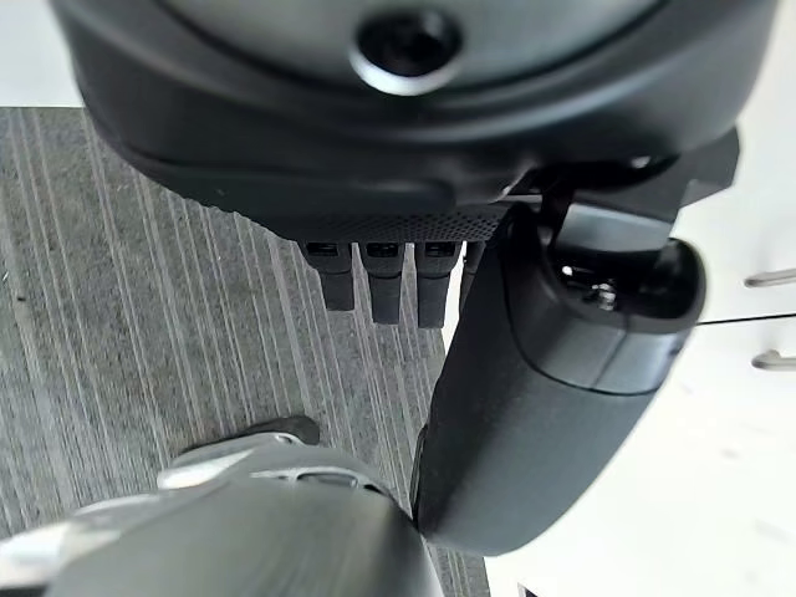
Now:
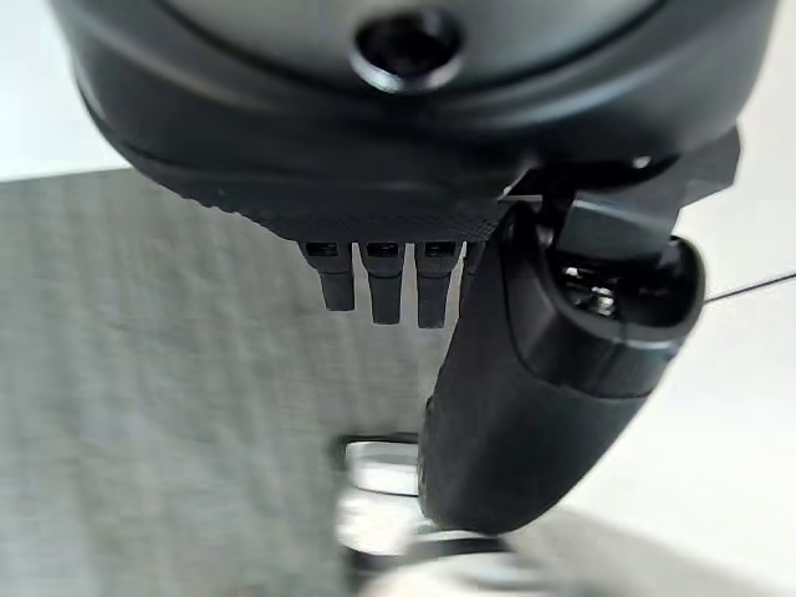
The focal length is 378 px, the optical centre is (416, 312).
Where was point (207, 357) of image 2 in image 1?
[132, 336]
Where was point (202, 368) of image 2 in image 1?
[125, 349]
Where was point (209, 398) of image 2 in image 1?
[134, 381]
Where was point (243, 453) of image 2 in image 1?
[173, 439]
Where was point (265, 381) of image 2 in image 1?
[201, 364]
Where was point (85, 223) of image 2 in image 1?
out of view
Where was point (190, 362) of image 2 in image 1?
[112, 341]
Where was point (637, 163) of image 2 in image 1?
on the gripper
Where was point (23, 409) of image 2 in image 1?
out of view
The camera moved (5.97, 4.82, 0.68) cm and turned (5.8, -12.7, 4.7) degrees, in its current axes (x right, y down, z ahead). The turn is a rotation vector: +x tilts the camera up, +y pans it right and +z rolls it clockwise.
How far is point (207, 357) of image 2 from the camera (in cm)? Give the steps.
Match in image 1: (132, 336)
Lens distortion: small
Corrected for the turn = (132, 336) rotated by (-5.8, 12.7, -4.7) degrees = (247, 387)
Disparity in x = 247 − 207 = 40 px
Pixels from centre = 247 − 416 = -169 px
Depth = (focal length × move right − pixels from centre × move ahead) ÷ disparity = (378 × 5.97 − (-169) × 0.68) ÷ 40 = (2256.66 − (-114.92)) ÷ 40 = 2371.58 ÷ 40 = 59.3 cm
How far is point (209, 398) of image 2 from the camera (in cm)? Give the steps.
Match in image 1: (134, 381)
Lens distortion: small
Corrected for the turn = (134, 381) rotated by (-5.8, 12.7, -4.7) degrees = (250, 428)
Disparity in x = 250 − 209 = 41 px
Pixels from centre = 250 − 416 = -166 px
Depth = (focal length × move right − pixels from centre × move ahead) ÷ disparity = (378 × 5.97 − (-166) × 0.68) ÷ 41 = (2256.66 − (-112.88)) ÷ 41 = 2369.54 ÷ 41 = 57.8 cm
